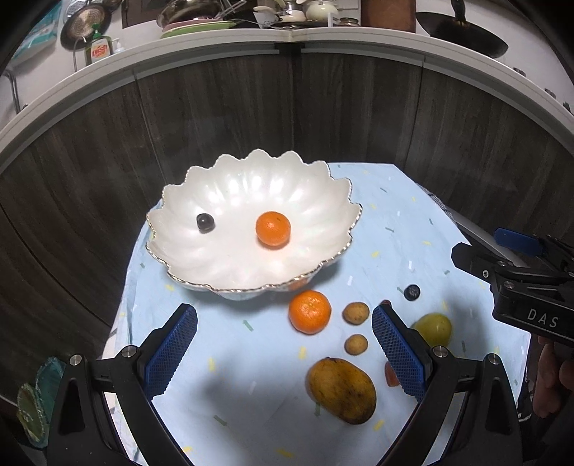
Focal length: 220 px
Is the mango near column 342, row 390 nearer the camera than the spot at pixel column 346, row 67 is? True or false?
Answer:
true
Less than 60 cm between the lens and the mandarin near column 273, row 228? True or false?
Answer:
true
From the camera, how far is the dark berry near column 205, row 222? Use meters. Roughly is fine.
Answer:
~0.31 m
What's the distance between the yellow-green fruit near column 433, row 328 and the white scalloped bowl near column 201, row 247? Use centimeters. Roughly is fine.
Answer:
~31 cm
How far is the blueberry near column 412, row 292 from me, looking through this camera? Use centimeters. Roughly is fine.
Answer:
~23 cm
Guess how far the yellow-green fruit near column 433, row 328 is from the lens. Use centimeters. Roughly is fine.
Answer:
~17 cm
